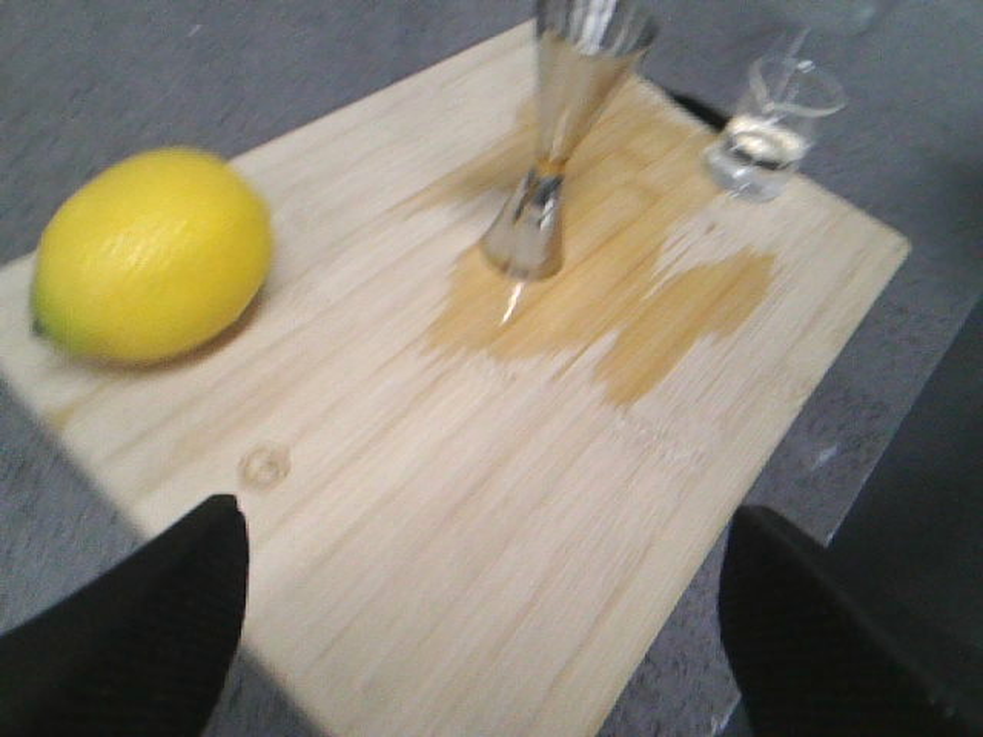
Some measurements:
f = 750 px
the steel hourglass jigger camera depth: 28.2 centimetres
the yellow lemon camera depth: 24.7 centimetres
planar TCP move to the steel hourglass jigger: Right 3.3 centimetres, then up 5.8 centimetres
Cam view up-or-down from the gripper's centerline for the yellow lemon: Up
